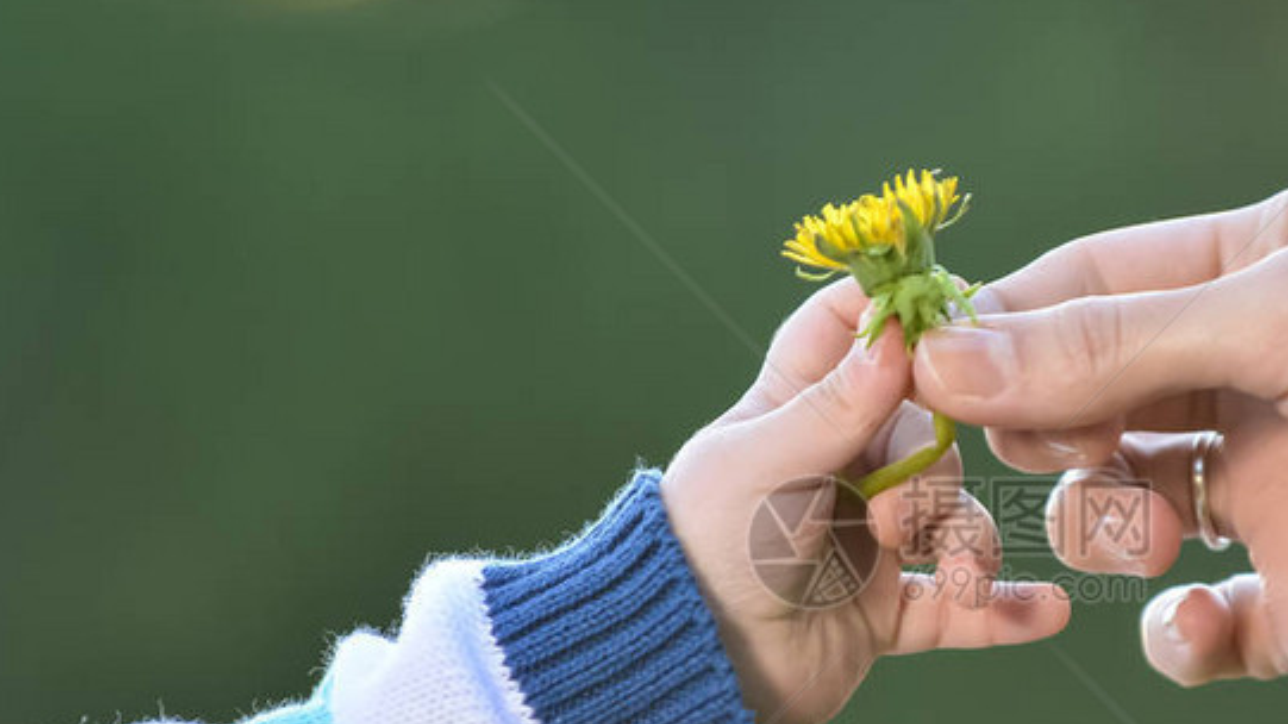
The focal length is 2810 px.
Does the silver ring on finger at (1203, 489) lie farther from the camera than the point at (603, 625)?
Yes.

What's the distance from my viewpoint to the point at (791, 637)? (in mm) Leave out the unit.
467

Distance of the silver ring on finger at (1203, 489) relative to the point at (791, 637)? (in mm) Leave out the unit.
98

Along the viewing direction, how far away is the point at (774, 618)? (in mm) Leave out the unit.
464

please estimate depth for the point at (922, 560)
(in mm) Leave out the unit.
488

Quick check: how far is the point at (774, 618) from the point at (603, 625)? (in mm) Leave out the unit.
32

